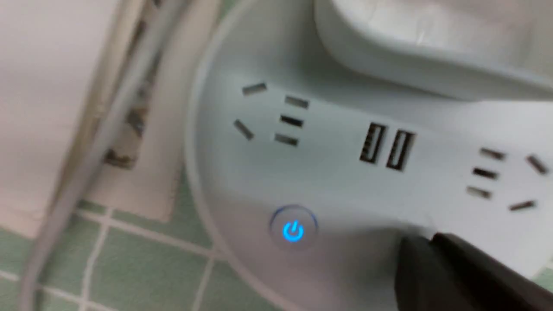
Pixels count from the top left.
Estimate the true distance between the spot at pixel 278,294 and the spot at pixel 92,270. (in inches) 3.4 inches
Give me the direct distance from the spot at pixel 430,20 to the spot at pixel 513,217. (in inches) 2.7 inches
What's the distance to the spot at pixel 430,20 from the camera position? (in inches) 5.0 inches
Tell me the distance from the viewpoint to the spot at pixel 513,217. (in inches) 5.0 inches
